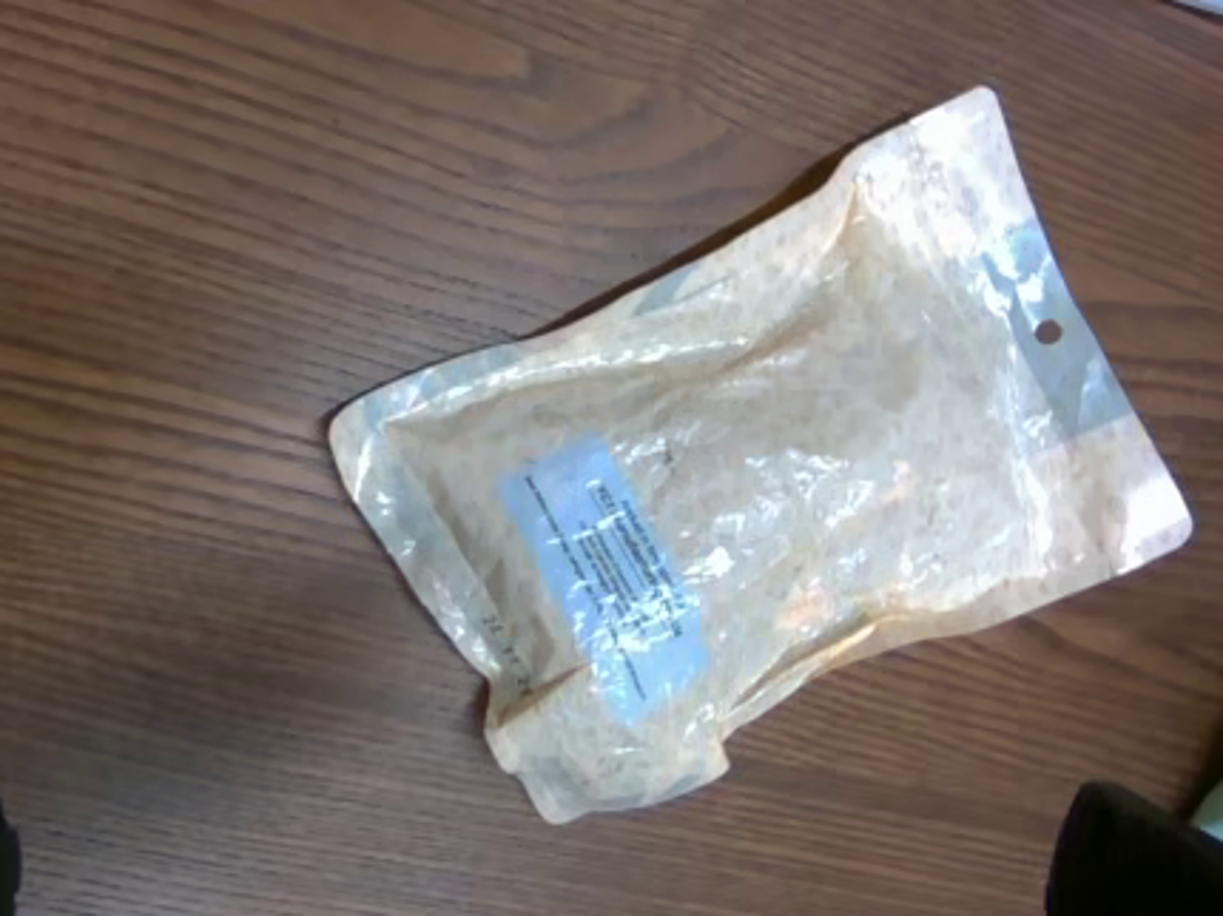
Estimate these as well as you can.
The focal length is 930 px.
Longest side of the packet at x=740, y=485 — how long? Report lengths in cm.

22.1

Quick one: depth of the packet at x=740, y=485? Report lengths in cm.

26.2

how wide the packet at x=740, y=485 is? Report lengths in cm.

13.1

